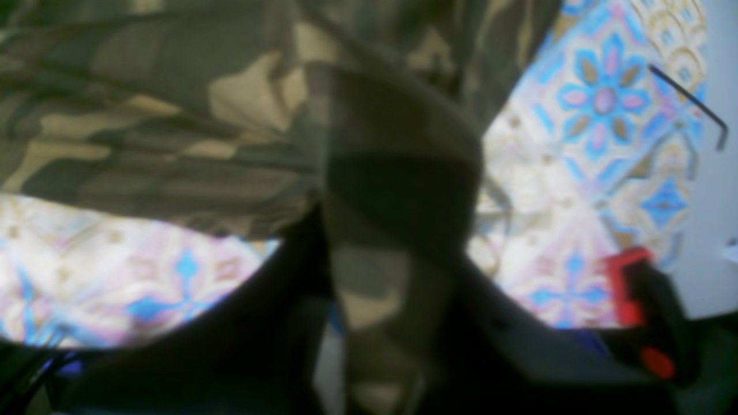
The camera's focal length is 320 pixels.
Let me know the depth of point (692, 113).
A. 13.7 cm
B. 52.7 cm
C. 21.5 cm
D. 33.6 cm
C
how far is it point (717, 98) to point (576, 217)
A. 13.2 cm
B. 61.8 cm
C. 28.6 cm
A
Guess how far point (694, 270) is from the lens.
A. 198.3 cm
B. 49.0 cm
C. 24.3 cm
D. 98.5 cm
C
